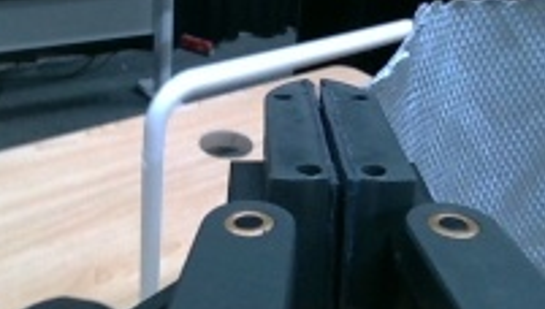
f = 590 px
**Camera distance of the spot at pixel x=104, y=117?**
around 182.3 cm

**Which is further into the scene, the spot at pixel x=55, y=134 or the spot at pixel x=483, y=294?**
the spot at pixel x=55, y=134

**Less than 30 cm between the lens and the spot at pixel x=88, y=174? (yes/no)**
no

